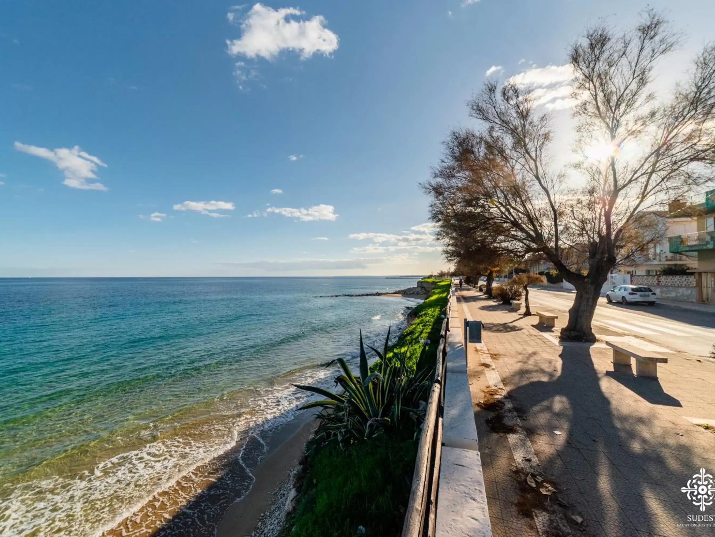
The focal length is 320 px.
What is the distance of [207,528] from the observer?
185 inches

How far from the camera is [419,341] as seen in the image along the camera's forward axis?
1034 cm

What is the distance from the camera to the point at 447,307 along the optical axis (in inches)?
402

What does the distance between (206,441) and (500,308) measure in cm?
1873

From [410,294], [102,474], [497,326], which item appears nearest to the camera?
[102,474]

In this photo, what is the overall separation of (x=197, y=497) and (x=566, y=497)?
18.3 feet

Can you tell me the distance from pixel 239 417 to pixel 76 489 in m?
3.48

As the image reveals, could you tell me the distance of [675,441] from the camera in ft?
13.8

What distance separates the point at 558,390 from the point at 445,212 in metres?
6.80

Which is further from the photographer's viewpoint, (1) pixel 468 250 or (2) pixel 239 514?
(1) pixel 468 250

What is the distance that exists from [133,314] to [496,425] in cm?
3858

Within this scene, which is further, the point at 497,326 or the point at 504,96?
the point at 497,326

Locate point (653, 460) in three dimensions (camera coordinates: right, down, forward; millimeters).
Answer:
(3275, 2143, 3740)

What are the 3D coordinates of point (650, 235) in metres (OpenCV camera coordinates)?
(10.26, -1.16, 11.83)

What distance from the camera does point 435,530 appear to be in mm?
2171

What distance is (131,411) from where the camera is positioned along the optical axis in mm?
8785

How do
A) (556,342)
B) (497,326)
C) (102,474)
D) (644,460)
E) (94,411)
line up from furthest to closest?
(497,326) > (556,342) > (94,411) > (102,474) > (644,460)

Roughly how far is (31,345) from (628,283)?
49620mm

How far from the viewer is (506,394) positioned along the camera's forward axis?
5.83 meters

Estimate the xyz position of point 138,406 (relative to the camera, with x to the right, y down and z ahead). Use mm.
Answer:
(-6522, 4104, 9067)

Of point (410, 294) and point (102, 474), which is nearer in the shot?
point (102, 474)

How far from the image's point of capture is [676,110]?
9.09m

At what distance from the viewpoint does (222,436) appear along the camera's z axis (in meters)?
7.39
